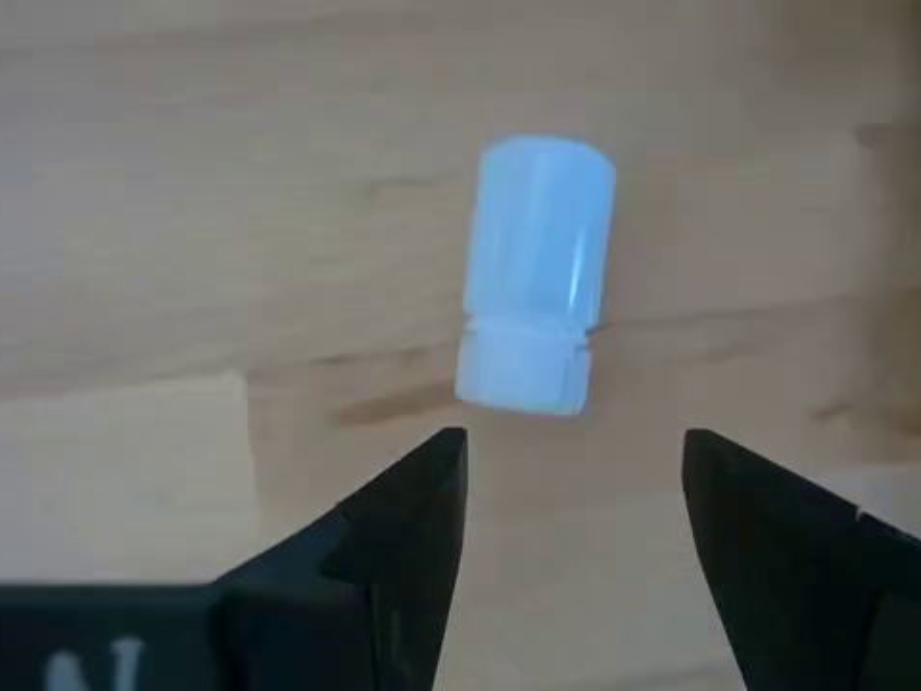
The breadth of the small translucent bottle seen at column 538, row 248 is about 3.2 cm.
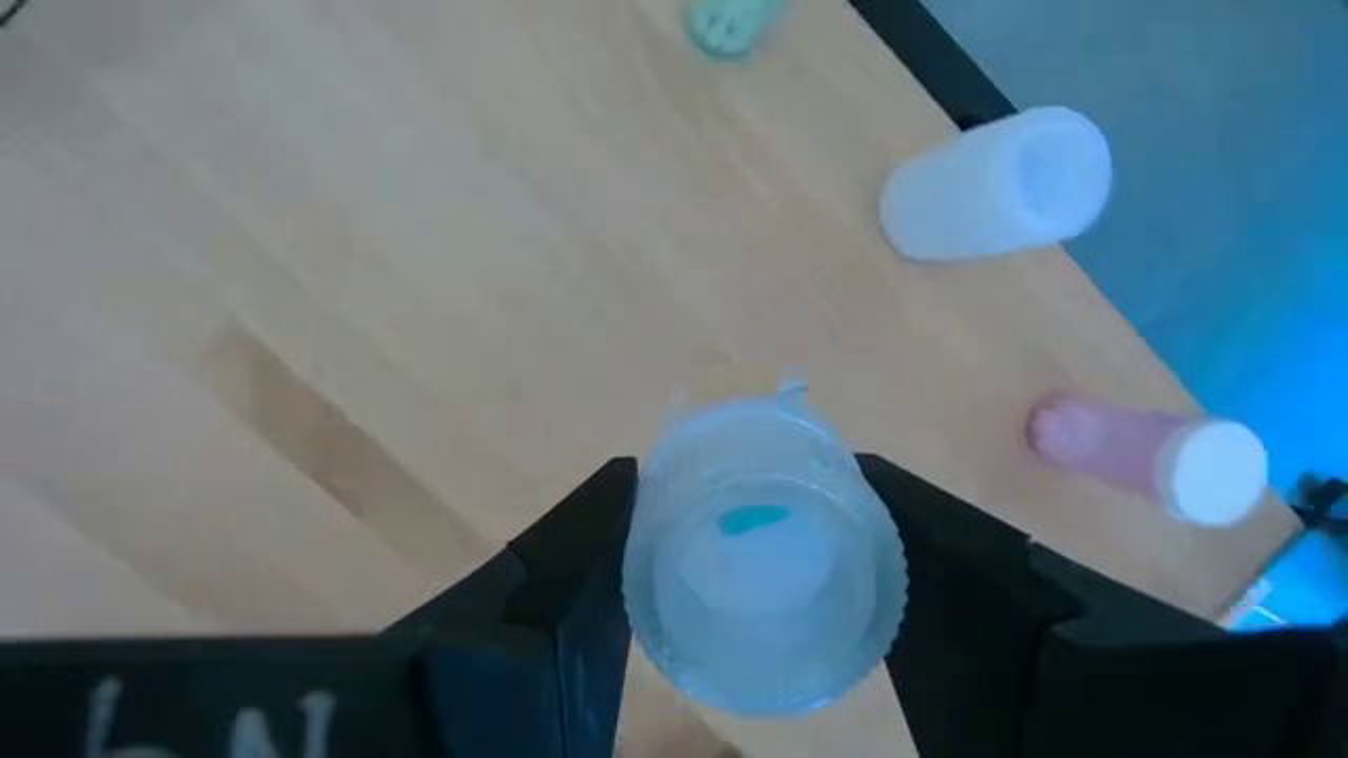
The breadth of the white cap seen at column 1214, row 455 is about 2.8 cm.
